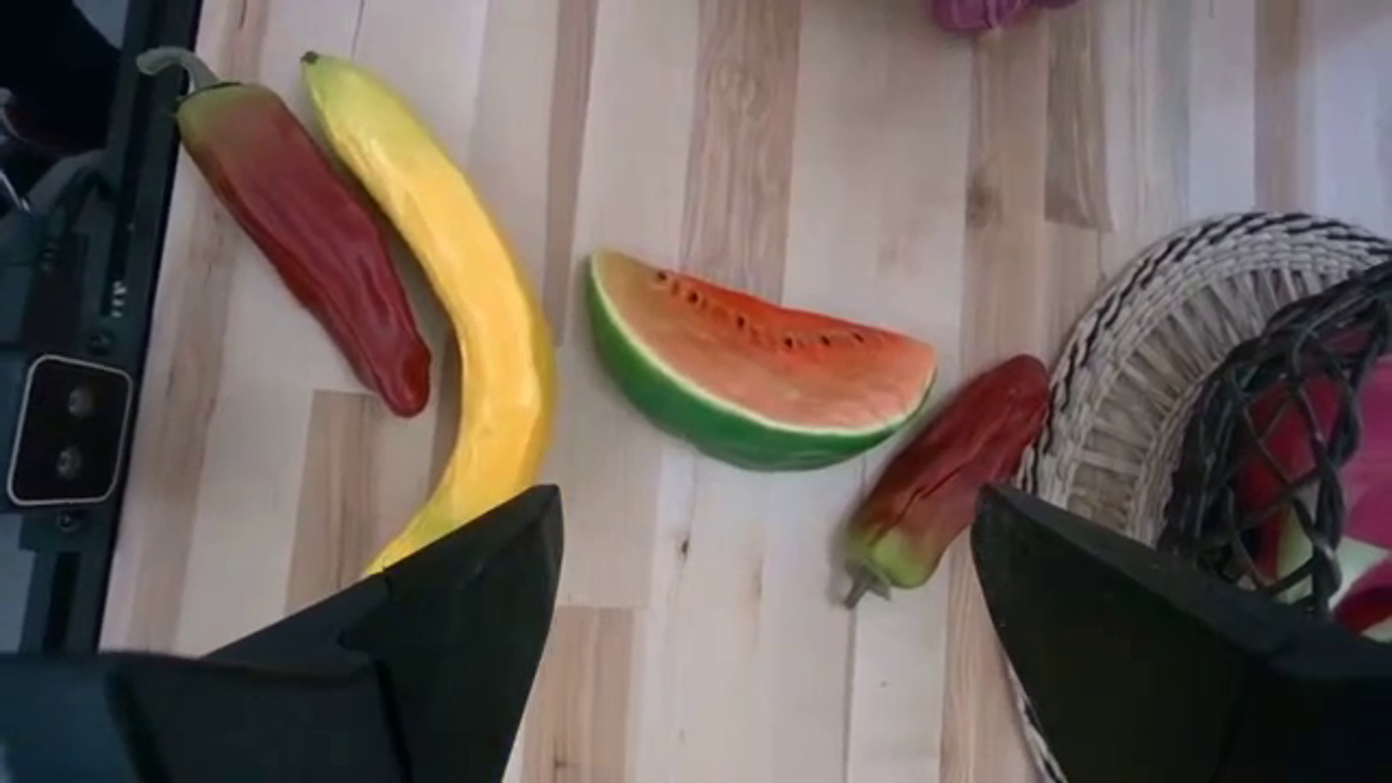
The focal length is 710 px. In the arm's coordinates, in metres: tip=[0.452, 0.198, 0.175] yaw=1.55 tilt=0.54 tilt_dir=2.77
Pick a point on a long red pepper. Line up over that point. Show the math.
Long red pepper: at (296, 209)
Where the gripper would land: (637, 506)
Error right in the image ~ -0.121 m
Error up in the image ~ 0.100 m
Image right, in the arm's axes = (cos(yaw), sin(yaw)) = (cos(1.55), sin(1.55)) = (0.021, 1.000)
Image up, in the arm's axes = (-sin(yaw), cos(yaw)) = (-1.000, 0.021)
Move = error right * image right + error up * image up = -0.121 * (0.021, 1.000) + 0.100 * (-1.000, 0.021) = (-0.103, -0.119) m
Goal = tip + move = (0.452, 0.198) + (-0.103, -0.119) = (0.349, 0.079) m
Distance to move = sqrt((-0.103)**2 + (-0.119)**2) = 0.157 m
Lined up already (within 0.02 m)? 0.157 >= 0.02, so no
